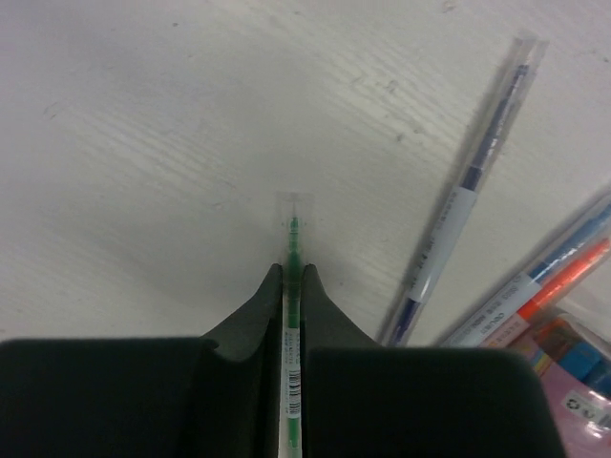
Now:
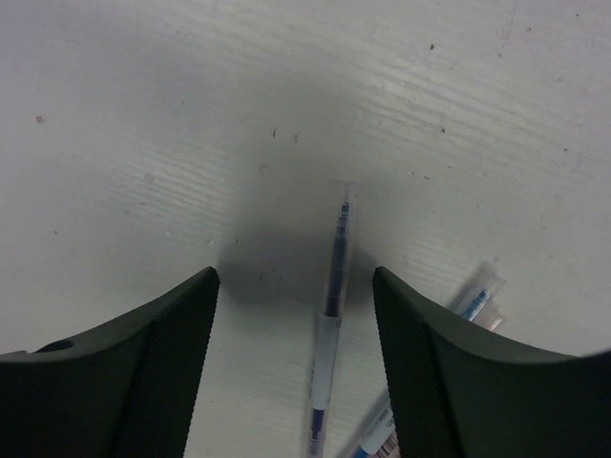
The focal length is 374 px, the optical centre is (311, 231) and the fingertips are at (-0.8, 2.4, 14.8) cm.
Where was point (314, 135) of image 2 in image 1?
out of view
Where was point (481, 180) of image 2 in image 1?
out of view
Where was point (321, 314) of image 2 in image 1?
[456, 187]
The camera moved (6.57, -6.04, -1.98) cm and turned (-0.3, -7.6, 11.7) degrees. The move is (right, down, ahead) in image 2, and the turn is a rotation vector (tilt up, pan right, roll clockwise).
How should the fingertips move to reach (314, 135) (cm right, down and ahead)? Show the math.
Same point in image 1: out of view, so can't triangulate
Depth ≈ 13.5 cm
Right of the camera = (x − centre x) × depth ÷ focal length = (314 − 311) × 13.5 ÷ 374 = 0.1 cm
Down from the camera = (y − centre y) × depth ÷ focal length = (135 − 231) × 13.5 ÷ 374 = -3.5 cm
From the fingertips = (right, down, depth) − fingertips = (0.1, -3.5, 13.5) − (-0.8, 2.4, 14.8) = (0.9, -5.9, -1.3) cm
Between the fingers? no
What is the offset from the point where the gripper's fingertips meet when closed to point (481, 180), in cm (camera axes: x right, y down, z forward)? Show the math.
Same point in image 1: out of view, so can't triangulate
Depth ≈ 13.8 cm
Right of the camera = (x − centre x) × depth ÷ focal length = (481 − 311) × 13.8 ÷ 374 = 6.3 cm
Down from the camera = (y − centre y) × depth ÷ focal length = (180 − 231) × 13.8 ÷ 374 = -1.9 cm
From the fingertips = (right, down, depth) − fingertips = (6.3, -1.9, 13.8) − (-0.8, 2.4, 14.8) = (7.1, -4.3, -1.0) cm
Between the fingers? no
